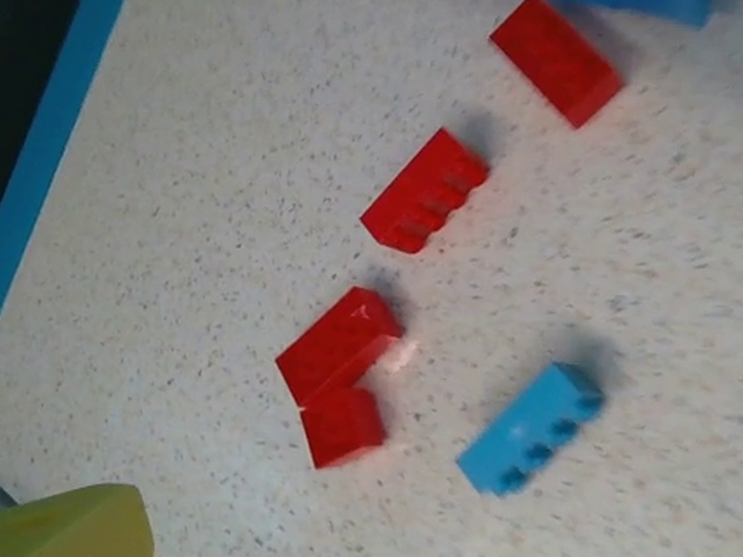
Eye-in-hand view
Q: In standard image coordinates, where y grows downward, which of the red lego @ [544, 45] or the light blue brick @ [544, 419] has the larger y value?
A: The light blue brick
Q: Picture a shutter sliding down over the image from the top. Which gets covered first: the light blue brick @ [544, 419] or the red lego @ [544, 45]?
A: The red lego
